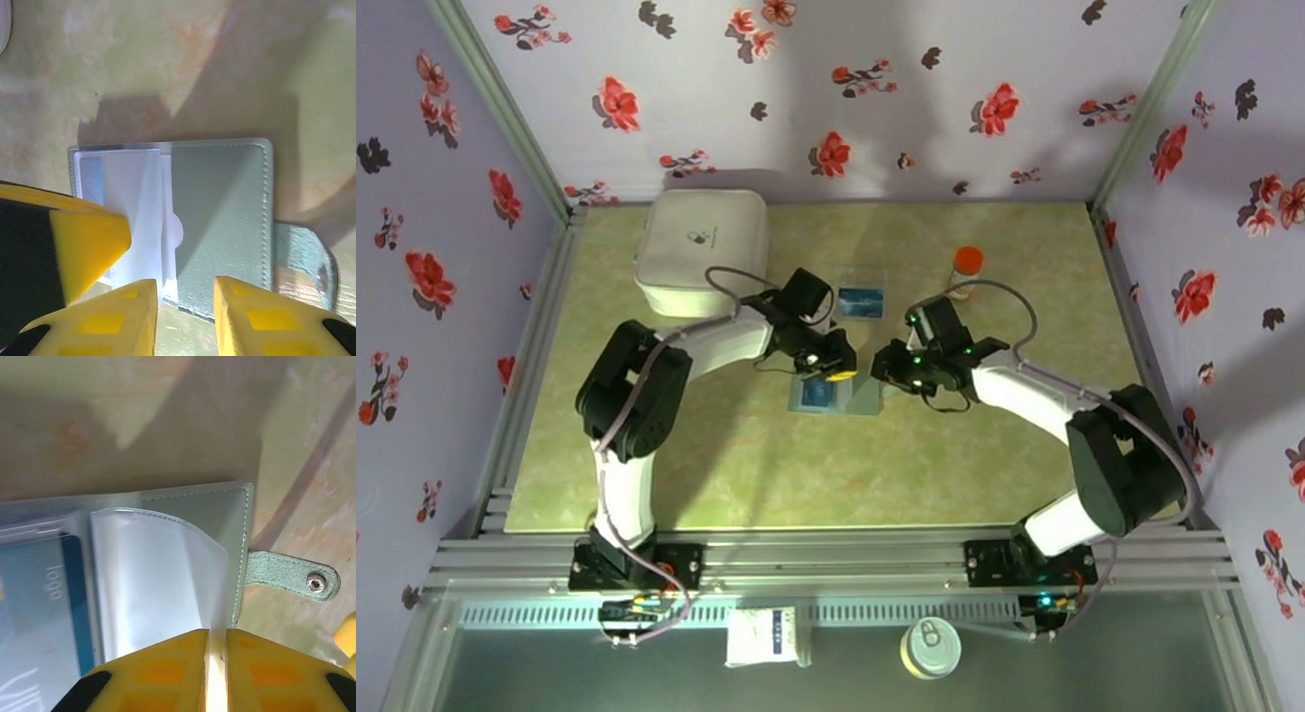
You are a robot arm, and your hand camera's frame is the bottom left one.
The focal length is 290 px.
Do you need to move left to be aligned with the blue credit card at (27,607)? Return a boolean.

true

